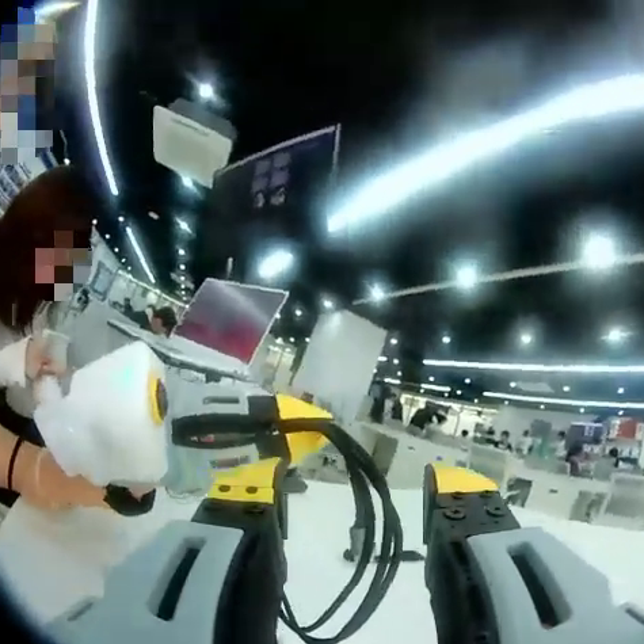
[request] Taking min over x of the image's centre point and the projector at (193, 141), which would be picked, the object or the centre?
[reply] the object
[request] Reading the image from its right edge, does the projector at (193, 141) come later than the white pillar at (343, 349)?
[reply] yes
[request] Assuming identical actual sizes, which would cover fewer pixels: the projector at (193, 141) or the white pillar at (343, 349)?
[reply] the white pillar
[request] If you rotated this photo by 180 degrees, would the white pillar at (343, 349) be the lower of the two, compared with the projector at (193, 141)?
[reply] no
